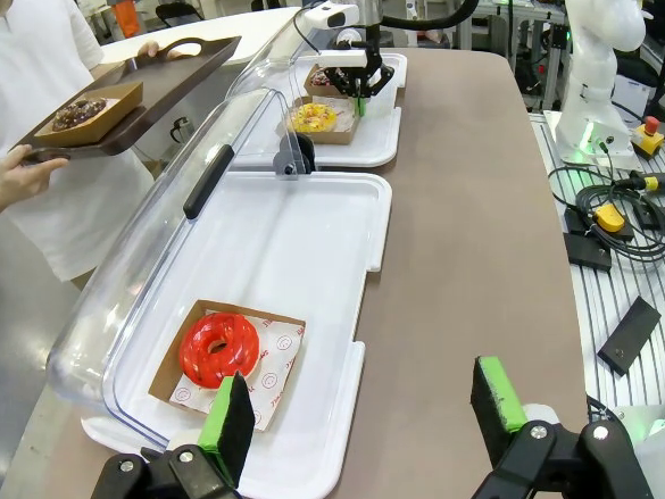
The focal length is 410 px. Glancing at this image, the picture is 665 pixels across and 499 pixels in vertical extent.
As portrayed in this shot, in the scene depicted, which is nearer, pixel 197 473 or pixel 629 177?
pixel 197 473

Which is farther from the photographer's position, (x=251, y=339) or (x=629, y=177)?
(x=629, y=177)

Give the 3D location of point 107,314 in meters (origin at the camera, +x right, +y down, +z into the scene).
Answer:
(-0.178, 0.051, 0.291)

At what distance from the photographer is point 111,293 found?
30.2 cm

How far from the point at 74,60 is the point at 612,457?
36.25 inches

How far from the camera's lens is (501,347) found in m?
0.425

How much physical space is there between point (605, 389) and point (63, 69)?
3.558ft

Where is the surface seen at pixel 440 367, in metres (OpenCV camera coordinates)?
(0.116, 0.126, 0.419)

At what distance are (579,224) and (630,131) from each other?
0.400m

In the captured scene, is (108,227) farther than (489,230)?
Yes

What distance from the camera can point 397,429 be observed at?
38.0 centimetres

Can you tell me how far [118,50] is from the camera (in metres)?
1.562

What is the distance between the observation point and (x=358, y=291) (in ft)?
1.569

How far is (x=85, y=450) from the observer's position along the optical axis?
0.384 meters

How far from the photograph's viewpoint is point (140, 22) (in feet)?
12.375

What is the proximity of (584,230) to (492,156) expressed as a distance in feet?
0.803

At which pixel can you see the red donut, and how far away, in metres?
(218, 350), 0.428 metres

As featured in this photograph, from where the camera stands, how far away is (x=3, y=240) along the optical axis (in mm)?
2144
